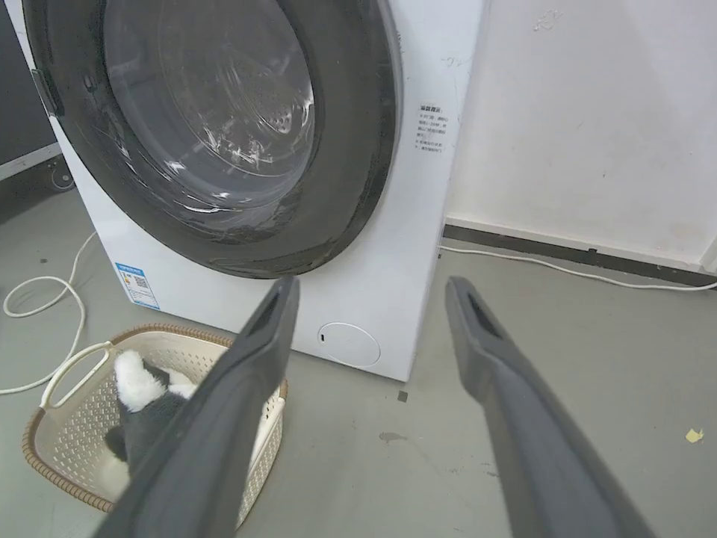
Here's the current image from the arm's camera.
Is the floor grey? Yes, the floor is grey.
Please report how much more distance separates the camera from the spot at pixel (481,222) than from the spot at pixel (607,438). 39.8 centimetres
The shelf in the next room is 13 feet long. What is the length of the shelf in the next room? The shelf in the next room is 13 feet long.
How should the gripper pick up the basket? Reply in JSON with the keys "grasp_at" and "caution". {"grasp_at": "the raised handle on the rim", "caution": "lift slowly and keep it level so the soft items stay inside"}
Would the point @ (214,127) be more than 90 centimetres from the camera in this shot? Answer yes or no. no
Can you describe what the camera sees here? A white front-loading machine with a large dark round door stands on a grey floor near a white wall. A beige basket with dark and white fluffy items inside sits in front of it on the left, and white cables run along the floor. Two grey gripper fingers reach into the view from the bottom.
